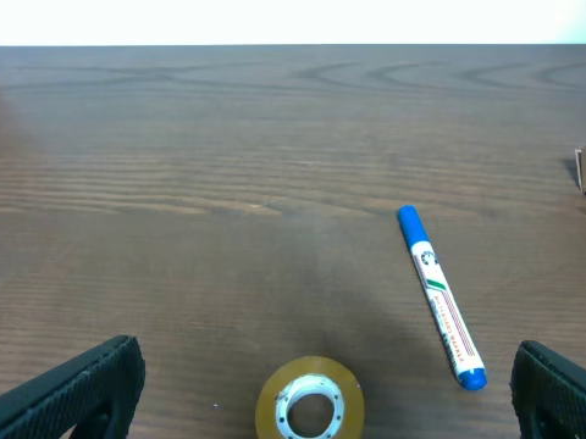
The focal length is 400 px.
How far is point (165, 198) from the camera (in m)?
0.343
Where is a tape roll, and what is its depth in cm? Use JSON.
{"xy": [311, 376], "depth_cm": 21.6}
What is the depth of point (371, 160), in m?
0.374
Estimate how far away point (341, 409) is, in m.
0.203
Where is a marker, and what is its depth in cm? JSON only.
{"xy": [458, 342], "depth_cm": 23.1}
